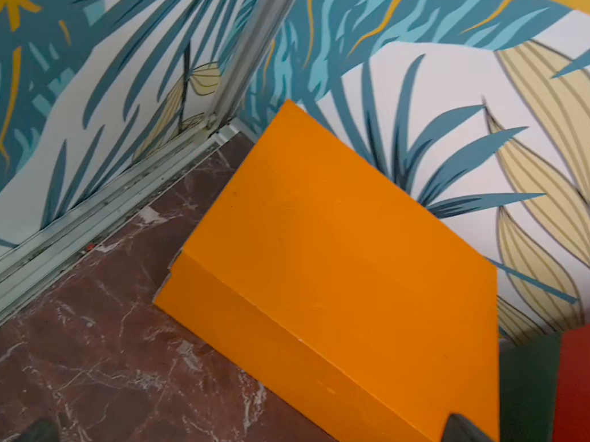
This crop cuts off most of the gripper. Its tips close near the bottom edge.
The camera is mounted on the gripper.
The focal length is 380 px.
Q1. Give the distance from the end effector fingertips to the orange shoebox located at x=323, y=282. I need it in cm.
A1. ~27.1 cm

